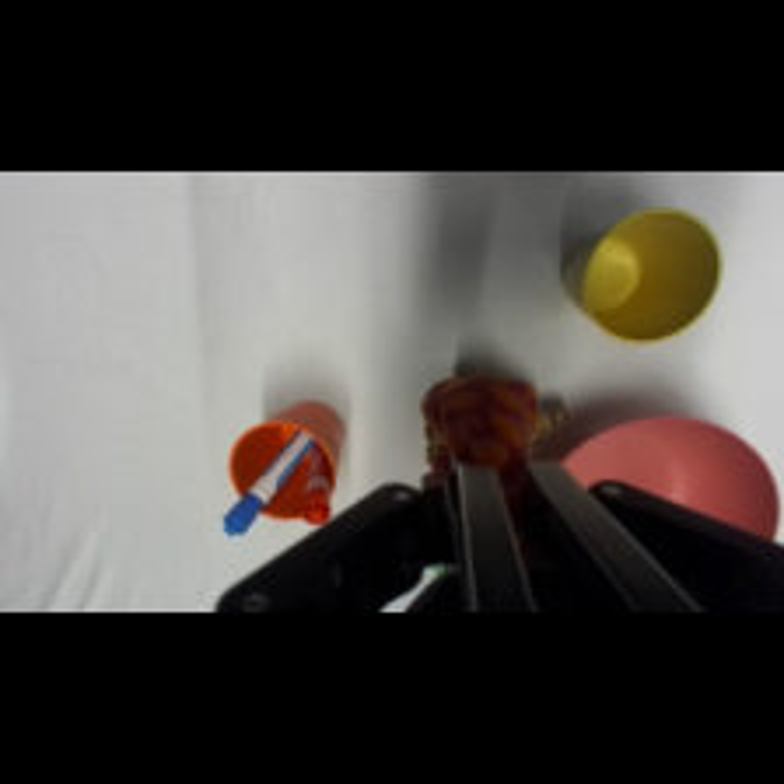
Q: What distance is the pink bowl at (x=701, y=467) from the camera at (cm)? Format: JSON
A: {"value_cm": 34.2}
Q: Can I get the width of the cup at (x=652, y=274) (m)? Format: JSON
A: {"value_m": 0.097}
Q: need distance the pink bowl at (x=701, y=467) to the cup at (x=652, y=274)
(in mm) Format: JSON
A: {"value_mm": 162}
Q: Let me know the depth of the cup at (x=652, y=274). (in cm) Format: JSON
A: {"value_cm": 30.6}
